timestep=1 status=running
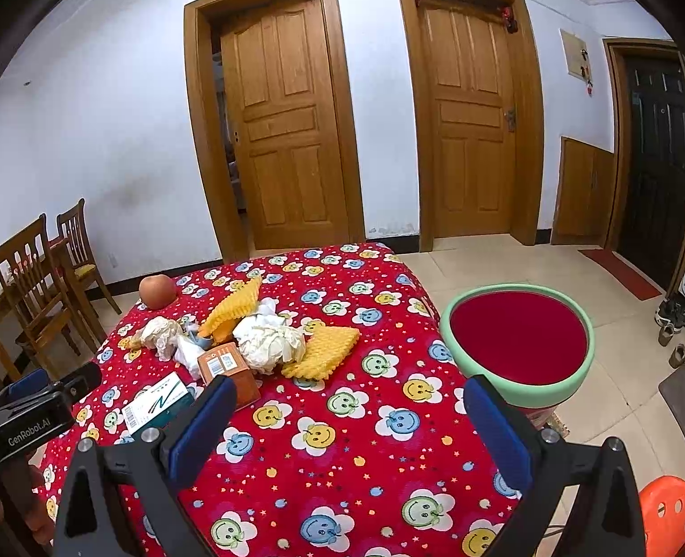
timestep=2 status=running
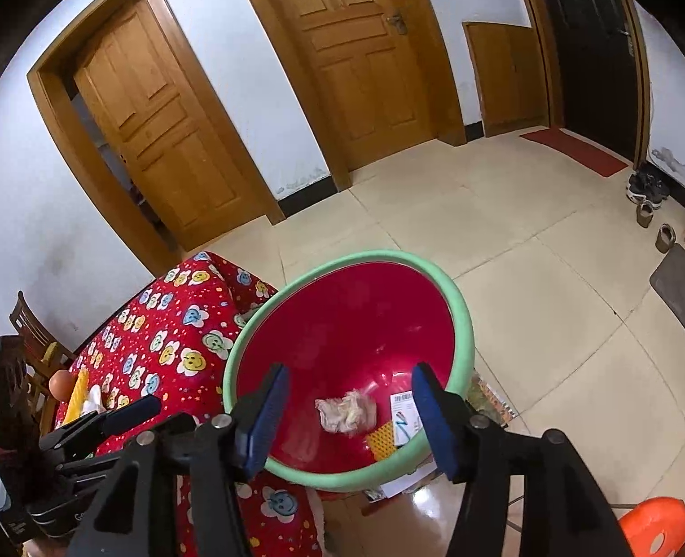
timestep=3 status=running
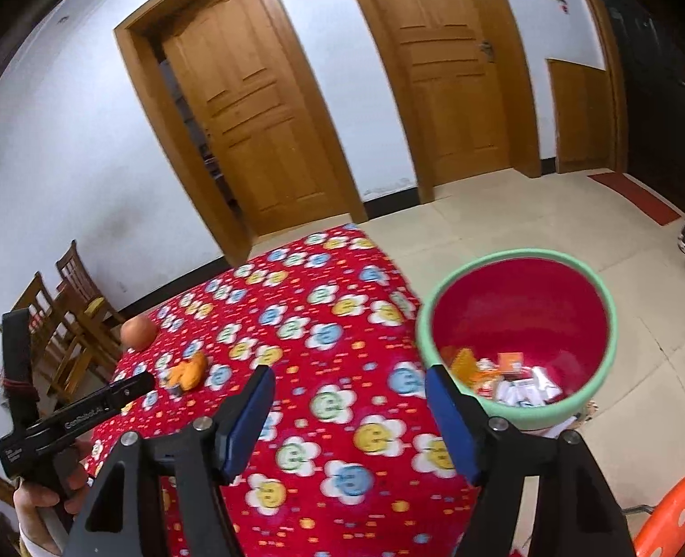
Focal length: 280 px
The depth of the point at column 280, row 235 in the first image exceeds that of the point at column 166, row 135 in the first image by seven hundred ten millimetres.
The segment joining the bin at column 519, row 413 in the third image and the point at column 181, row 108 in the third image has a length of two thousand three hundred twenty-three millimetres.
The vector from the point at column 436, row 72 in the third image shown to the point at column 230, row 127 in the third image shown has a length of one thousand three hundred seventy-five millimetres.
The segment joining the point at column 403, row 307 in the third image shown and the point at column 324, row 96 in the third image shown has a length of one thousand three hundred fifty-six millimetres.
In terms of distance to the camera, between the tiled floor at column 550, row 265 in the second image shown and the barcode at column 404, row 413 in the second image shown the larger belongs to the tiled floor.
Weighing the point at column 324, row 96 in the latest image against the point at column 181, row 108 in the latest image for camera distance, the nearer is the point at column 324, row 96 in the latest image.
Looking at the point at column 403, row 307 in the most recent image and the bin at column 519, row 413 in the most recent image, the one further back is the point at column 403, row 307 in the most recent image.
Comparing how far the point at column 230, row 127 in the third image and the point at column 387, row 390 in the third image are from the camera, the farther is the point at column 230, row 127 in the third image.
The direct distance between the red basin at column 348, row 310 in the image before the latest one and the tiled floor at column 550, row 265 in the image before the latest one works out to eight hundred fifty-one millimetres.
